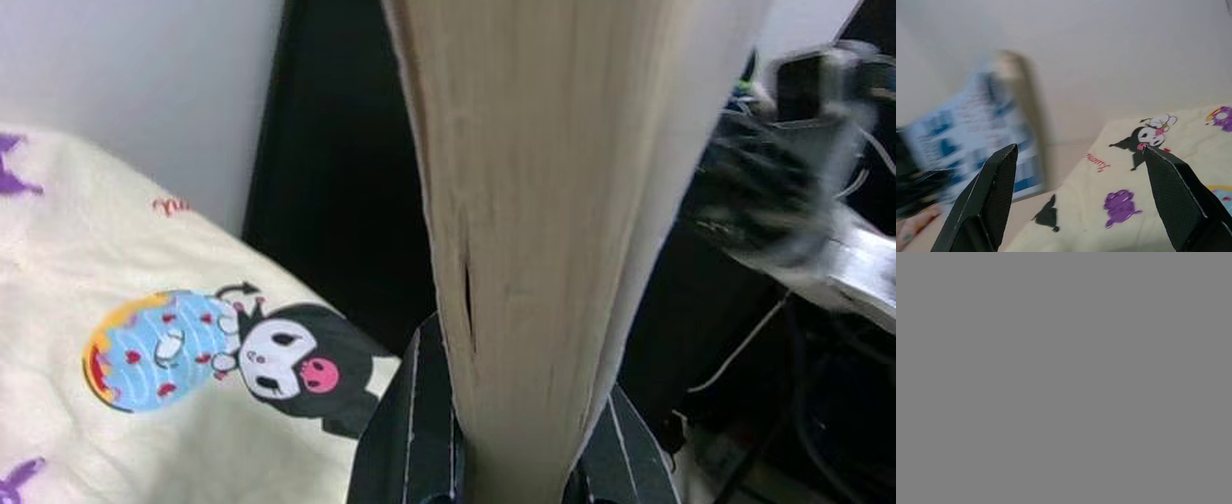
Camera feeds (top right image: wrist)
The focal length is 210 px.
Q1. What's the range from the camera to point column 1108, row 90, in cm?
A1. 88.5cm

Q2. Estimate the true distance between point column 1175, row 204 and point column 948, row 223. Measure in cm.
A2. 8.1cm

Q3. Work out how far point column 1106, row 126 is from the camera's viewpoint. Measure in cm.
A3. 98.0cm

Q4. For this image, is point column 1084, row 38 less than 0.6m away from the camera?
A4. No

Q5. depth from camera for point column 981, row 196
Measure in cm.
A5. 7.2cm

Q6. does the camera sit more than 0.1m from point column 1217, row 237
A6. No

